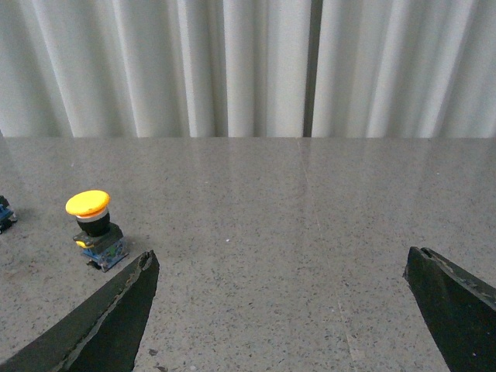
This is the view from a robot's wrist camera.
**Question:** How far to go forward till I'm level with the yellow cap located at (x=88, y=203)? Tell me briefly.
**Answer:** The yellow cap located at (x=88, y=203): 17 centimeters.

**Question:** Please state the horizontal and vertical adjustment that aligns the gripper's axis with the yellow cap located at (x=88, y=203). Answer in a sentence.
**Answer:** It's 16 centimeters left and 8 centimeters down in the gripper's frame.

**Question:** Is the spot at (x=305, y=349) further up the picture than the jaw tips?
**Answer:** No.

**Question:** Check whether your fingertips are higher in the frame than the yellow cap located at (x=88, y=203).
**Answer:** No.

